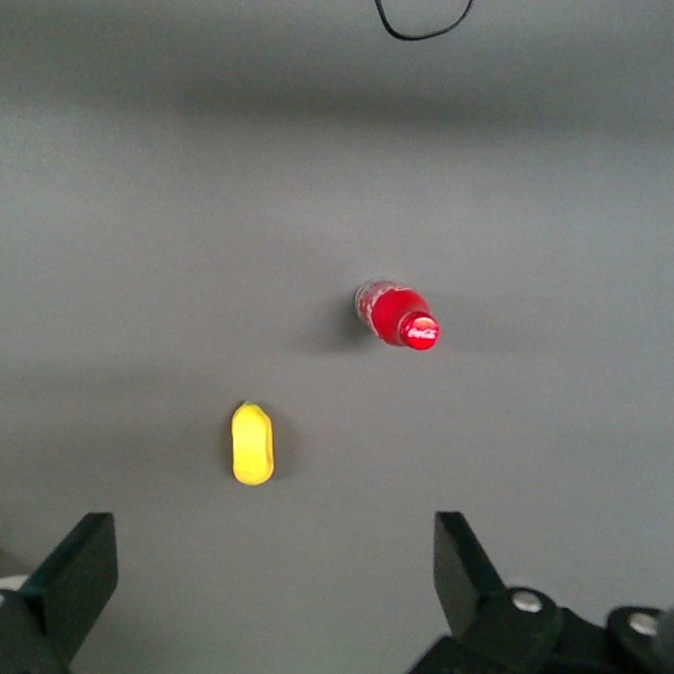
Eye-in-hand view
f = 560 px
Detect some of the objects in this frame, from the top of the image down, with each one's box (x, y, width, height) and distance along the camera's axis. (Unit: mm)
1. red Coca-Cola bottle: [355, 279, 86, 72], 467 mm
2. yellow block: [232, 403, 42, 83], 572 mm

